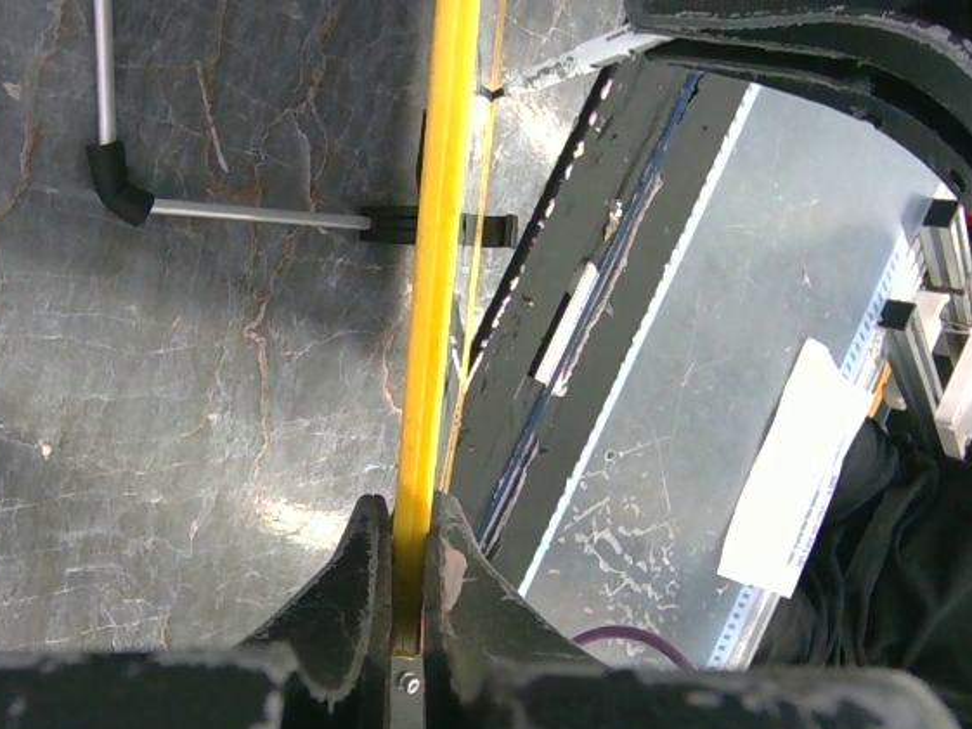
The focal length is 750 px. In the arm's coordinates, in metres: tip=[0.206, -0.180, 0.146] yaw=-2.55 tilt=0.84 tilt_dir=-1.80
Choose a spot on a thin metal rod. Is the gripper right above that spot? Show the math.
Thin metal rod: at (165, 208)
Going straight down, the gripper lands at: (142, 363)
Offset right in the image ≈ 0.013 m
Offset up in the image ≈ 0.049 m
Image right, in the arm's axes = (cos(yaw), sin(yaw)) = (cos(-2.55), sin(-2.55)) = (-0.830, -0.558)
Image up, in the arm's axes = (-sin(yaw), cos(yaw)) = (0.558, -0.830)
Move = offset right × image right + offset up × image up = 0.013 × (-0.830, -0.558) + 0.049 × (0.558, -0.830) = (0.017, -0.048) m
Target = tip + move = (0.206, -0.180) + (0.017, -0.048) = (0.223, -0.228) m
Length of the move = √(0.017² + (-0.048)²) = 0.051 m
Lined up (within 0.02 m)? 0.051 ≥ 0.02, so no
